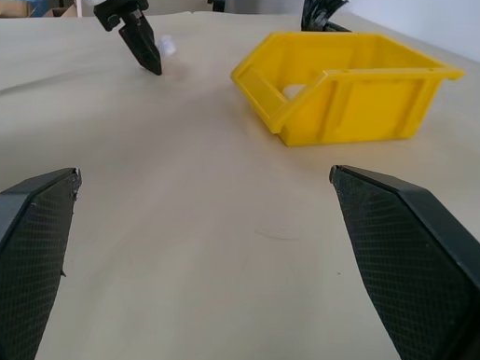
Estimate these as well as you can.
* **estimated width of the bin:** 0.19 meters
* **depth at the bin:** 0.33 meters
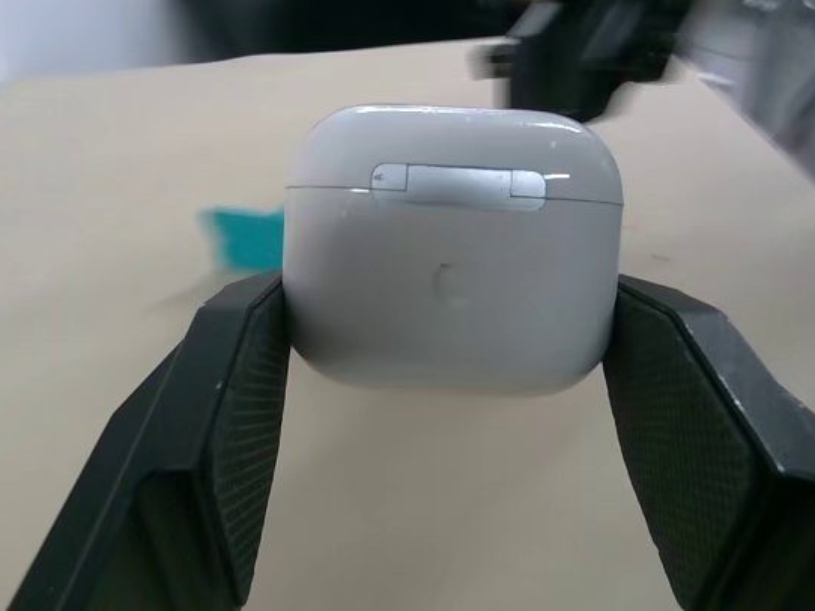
* **estimated width of the white case:** 0.05 meters
* **depth at the white case:** 0.09 meters
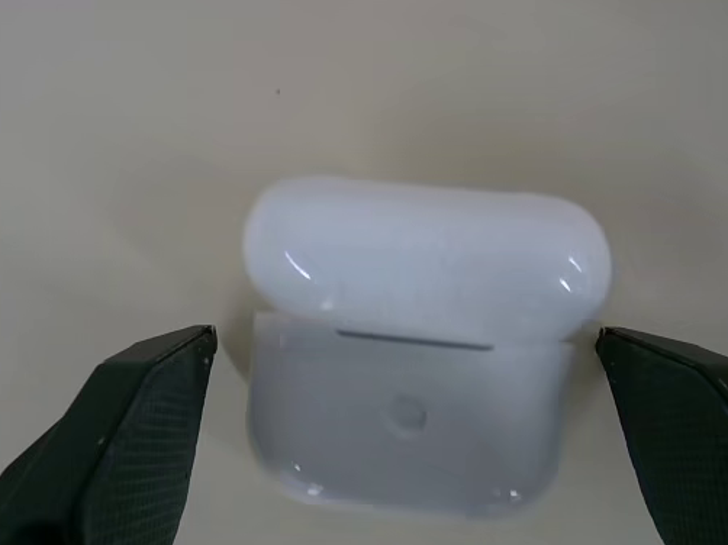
* **estimated width of the small rounded white plastic case:** 0.05 meters
* **depth at the small rounded white plastic case:** 0.08 meters
